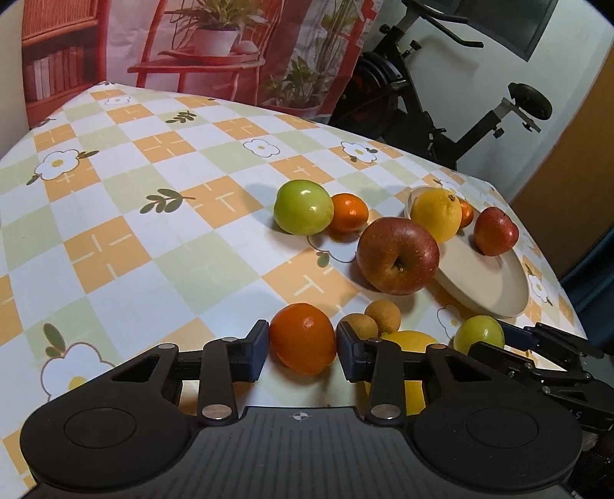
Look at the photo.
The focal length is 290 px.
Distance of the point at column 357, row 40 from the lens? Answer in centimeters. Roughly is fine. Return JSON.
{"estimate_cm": 94}

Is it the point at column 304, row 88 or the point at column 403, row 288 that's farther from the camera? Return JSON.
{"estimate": "point at column 304, row 88"}

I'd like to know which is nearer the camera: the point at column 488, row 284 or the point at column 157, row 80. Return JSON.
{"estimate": "point at column 488, row 284"}

